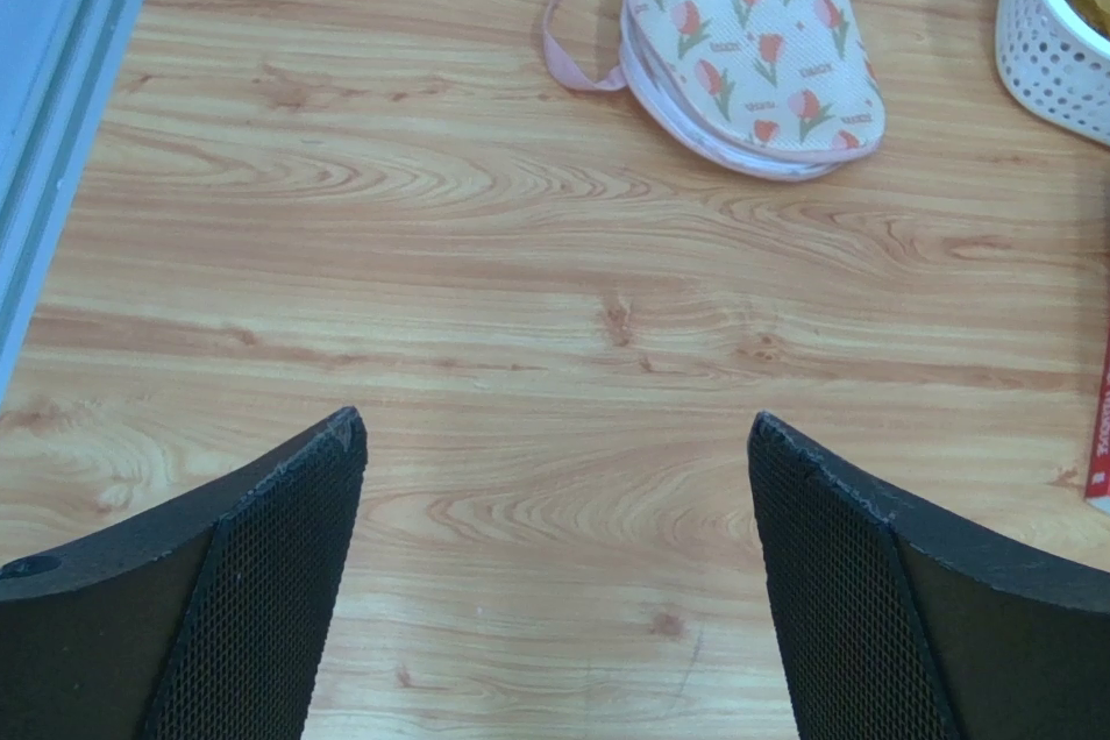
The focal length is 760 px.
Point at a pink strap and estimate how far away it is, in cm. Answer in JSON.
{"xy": [571, 82], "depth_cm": 51.4}
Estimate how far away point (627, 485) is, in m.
0.409
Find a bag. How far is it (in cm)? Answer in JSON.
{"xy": [747, 72], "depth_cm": 51.8}
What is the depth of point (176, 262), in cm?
42.7
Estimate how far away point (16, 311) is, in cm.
41.3
